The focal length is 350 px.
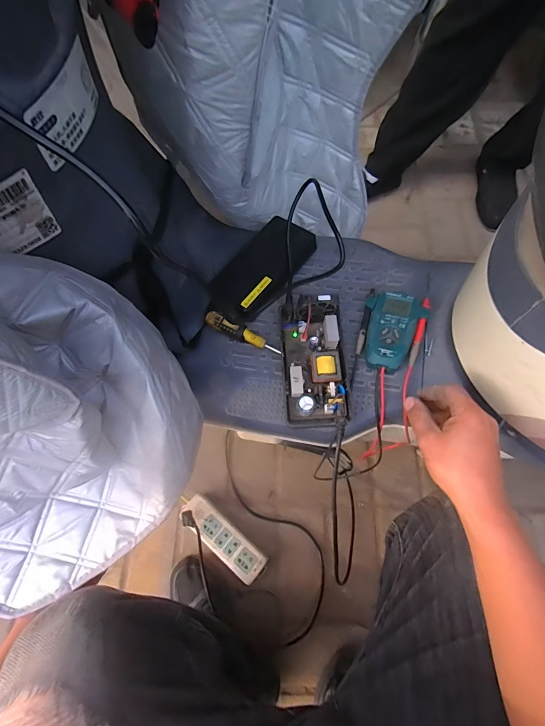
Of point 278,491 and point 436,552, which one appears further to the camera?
point 278,491

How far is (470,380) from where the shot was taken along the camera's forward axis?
0.418 meters

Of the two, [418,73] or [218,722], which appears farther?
[418,73]

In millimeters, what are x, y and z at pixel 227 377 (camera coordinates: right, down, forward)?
(-64, 20, 496)

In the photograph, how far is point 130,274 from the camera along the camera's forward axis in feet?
1.272

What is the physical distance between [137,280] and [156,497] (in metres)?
0.255

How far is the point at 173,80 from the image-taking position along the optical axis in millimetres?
339

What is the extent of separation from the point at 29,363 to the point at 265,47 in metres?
0.329

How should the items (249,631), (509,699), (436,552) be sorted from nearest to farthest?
(509,699) → (436,552) → (249,631)

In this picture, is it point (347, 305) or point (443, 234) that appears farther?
point (443, 234)

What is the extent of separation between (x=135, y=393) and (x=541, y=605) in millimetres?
401

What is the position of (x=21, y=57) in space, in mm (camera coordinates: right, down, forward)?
(-168, -205, 235)

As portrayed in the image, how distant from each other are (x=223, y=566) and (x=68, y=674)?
0.466 m

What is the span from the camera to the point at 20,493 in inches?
16.57

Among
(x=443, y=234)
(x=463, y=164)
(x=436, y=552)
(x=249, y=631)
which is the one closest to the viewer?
(x=436, y=552)

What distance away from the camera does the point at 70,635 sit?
26.4cm

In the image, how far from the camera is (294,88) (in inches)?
20.62

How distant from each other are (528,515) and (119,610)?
75.2 cm

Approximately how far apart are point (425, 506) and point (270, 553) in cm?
33.4

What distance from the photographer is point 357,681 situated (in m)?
0.372

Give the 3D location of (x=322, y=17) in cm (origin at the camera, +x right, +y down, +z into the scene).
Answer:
(6.5, -44.9, 45.5)

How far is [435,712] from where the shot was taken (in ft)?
1.125

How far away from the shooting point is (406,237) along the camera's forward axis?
94.5cm
